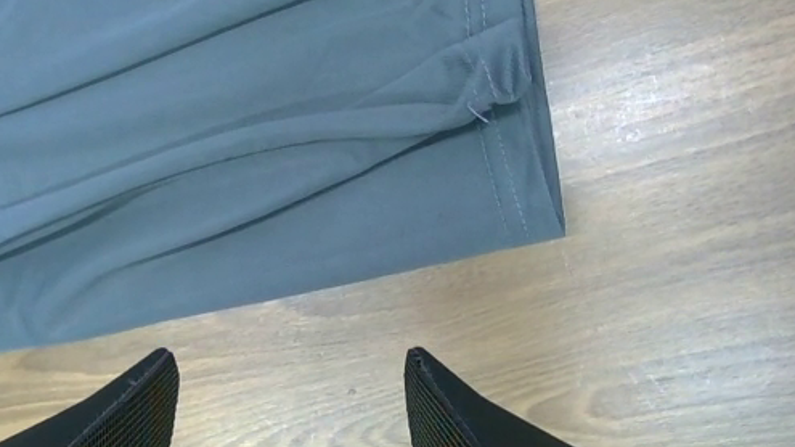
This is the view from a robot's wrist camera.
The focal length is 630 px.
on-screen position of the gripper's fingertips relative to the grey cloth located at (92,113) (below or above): Below.
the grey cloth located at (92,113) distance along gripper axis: 7.0in.
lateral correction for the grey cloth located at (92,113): Left.
